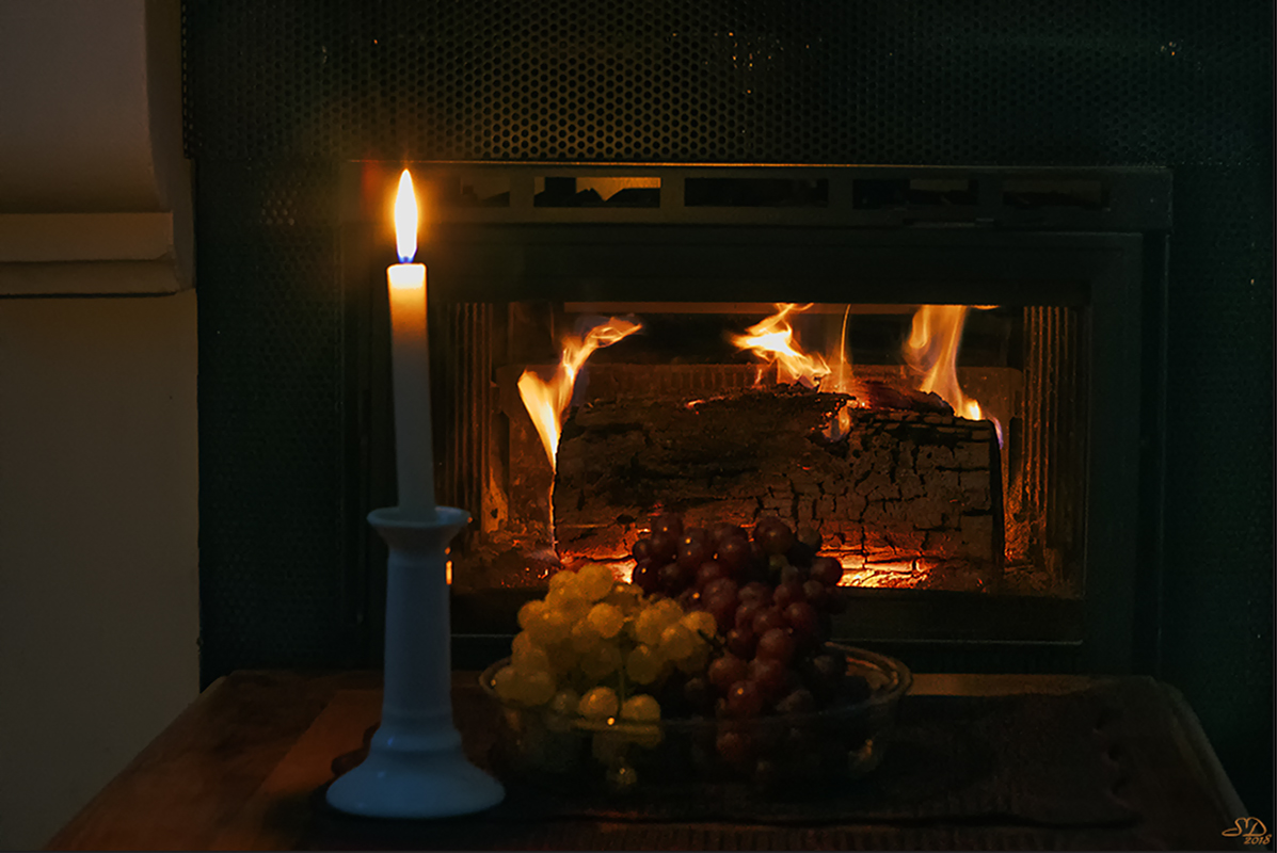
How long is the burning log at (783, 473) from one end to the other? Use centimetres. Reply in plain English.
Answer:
It measures roughly 35.8 cm.
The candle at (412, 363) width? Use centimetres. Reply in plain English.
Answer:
2.2 cm wide.
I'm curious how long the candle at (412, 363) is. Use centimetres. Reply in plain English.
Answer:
19.7 cm end to end.
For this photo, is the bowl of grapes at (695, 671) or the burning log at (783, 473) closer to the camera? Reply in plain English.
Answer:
The bowl of grapes sits closer.
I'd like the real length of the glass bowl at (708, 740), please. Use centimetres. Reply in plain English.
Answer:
23.6 cm.
